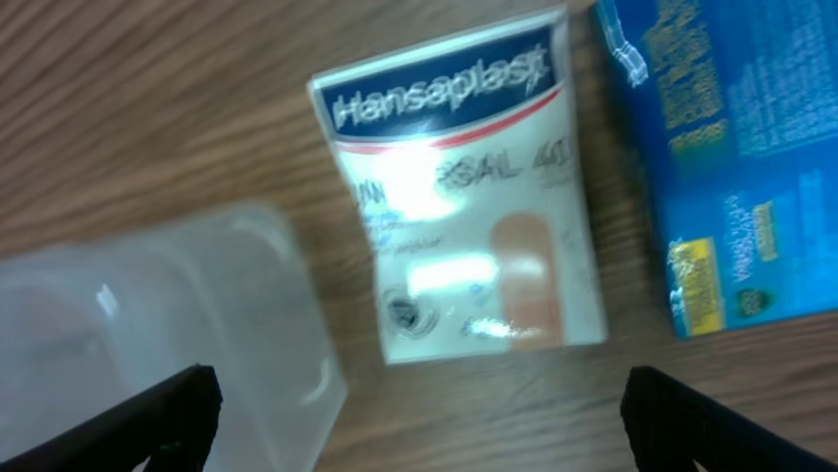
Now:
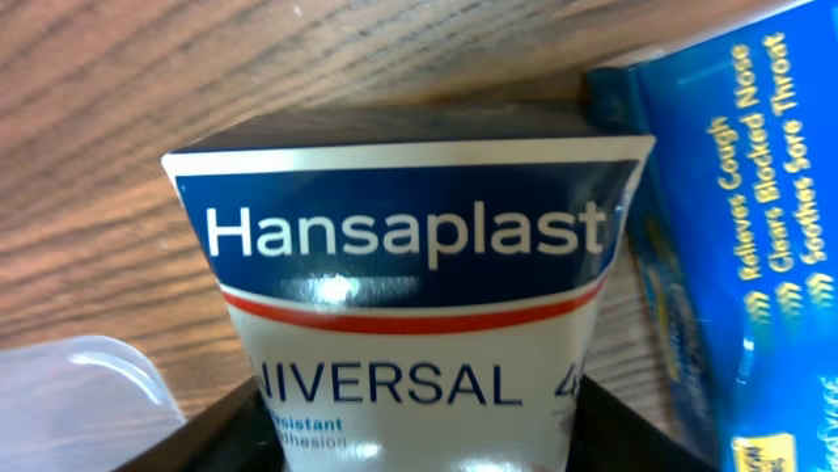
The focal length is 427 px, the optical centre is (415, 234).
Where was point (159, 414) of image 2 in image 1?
[279, 273]
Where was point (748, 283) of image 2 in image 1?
[671, 132]
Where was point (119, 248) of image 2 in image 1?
[268, 145]
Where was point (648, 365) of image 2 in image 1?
[631, 232]
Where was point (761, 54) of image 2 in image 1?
out of view
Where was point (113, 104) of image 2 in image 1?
[278, 45]
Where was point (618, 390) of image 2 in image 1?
[610, 252]
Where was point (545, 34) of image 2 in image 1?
out of view
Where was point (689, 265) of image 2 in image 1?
[637, 123]
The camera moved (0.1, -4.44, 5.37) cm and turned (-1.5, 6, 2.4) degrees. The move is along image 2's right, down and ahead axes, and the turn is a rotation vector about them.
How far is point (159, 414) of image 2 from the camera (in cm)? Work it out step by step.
In image 1: (279, 273)
Lens distortion: small
With the camera's turn undone = (279, 273) rotated by (1.5, -6, -2.4) degrees = (230, 270)
Shift in y = 270 - 414 = -144 px
Pixels from centre = 270 - 234 = 36 px
Depth = (focal length * move down - pixels from centre * move ahead) / shift = (427 * (-4.44) - 36 * 5.37) / (-144) = (-1895.88 - 193.32) / (-144) = -2089.2 / (-144) = 14.5 cm
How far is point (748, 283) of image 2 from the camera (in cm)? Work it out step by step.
In image 1: (671, 132)
Lens distortion: small
With the camera's turn undone = (671, 132) rotated by (1.5, -6, -2.4) degrees = (611, 117)
Shift in y = 117 - 283 = -166 px
Pixels from centre = 117 - 234 = -117 px
Depth = (focal length * move down - pixels from centre * move ahead) / shift = (427 * (-4.44) - (-117) * 5.37) / (-166) = (-1895.88 - (-628.29)) / (-166) = -1267.59 / (-166) = 7.6 cm
